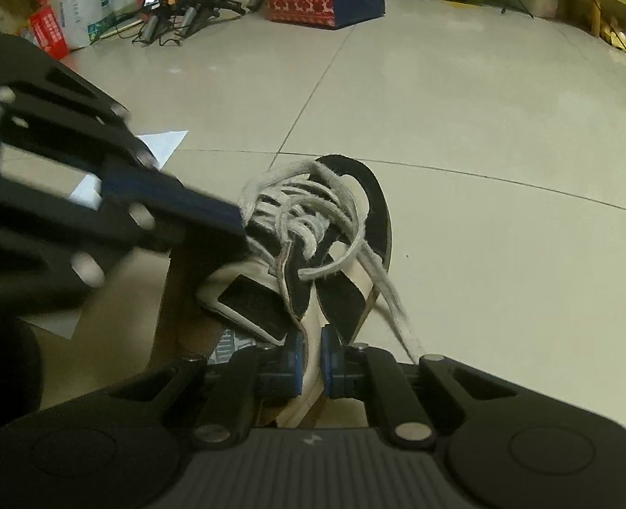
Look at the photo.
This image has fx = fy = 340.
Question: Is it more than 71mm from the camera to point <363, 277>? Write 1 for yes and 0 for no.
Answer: 1

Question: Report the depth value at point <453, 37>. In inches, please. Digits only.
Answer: 22

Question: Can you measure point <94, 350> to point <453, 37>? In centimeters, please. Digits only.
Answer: 77

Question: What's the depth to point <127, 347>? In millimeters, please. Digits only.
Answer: 229

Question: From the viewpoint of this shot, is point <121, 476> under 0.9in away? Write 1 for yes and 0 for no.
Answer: 0

